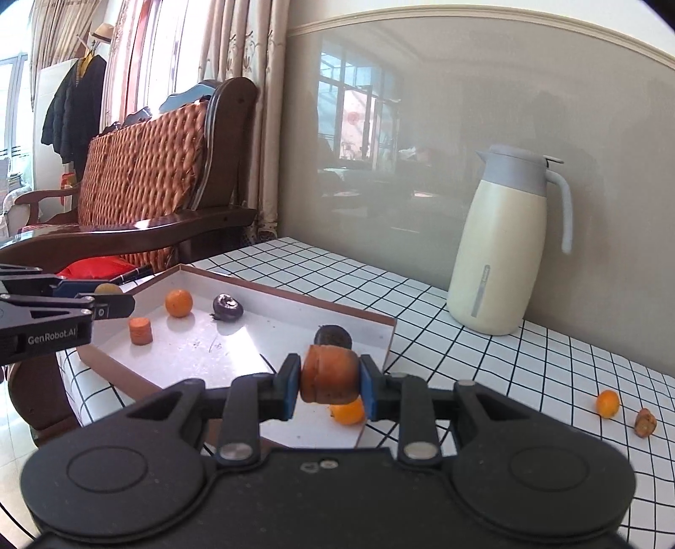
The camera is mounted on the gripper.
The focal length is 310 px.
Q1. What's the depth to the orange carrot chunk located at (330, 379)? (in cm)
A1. 12.0

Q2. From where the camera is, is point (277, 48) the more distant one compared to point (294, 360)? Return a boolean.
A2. true

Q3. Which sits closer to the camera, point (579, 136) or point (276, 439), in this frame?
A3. point (276, 439)

